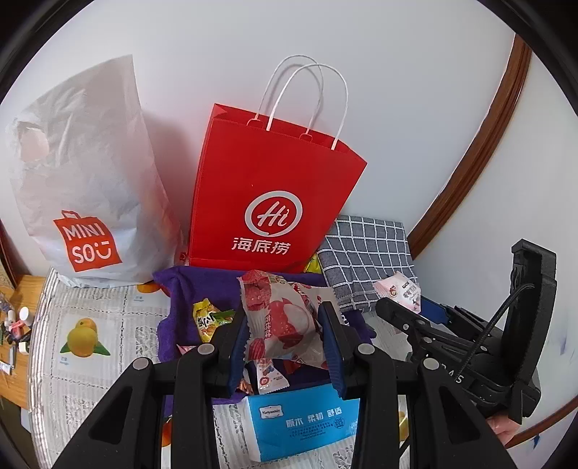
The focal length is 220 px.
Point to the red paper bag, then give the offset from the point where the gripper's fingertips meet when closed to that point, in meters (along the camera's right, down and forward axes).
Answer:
(267, 202), offset (-0.022, -0.099, 0.164)

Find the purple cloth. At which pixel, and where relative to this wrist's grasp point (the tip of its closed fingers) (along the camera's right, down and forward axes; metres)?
[202, 285], offset (-0.134, 0.023, 0.215)

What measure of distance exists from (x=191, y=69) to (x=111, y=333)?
1.280ft

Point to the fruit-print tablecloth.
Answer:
[83,336]

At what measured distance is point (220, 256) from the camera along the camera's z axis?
0.350 metres

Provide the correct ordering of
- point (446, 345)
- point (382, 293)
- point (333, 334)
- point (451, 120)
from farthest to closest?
point (451, 120), point (382, 293), point (446, 345), point (333, 334)

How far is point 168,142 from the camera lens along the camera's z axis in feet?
0.930

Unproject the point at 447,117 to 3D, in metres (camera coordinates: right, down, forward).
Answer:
(0.400, -0.328, 0.361)

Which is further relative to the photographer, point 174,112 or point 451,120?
point 451,120

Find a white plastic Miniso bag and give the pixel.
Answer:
(83, 202)

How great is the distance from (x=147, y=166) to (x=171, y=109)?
10.8 cm

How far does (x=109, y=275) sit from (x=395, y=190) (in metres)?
0.632

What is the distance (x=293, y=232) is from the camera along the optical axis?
1.152 feet

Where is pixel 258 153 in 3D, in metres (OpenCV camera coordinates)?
(-0.031, -0.113, 0.239)

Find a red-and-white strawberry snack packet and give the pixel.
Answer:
(282,318)

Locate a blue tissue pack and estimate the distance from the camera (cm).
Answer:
(303, 422), 20.2 cm

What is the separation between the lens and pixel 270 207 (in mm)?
303

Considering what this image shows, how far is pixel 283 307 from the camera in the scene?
3.98 inches

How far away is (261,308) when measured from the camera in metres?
0.100

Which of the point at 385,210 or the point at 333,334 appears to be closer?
the point at 333,334

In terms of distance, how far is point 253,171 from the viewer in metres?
0.254

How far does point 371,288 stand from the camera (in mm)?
444

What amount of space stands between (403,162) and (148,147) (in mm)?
517
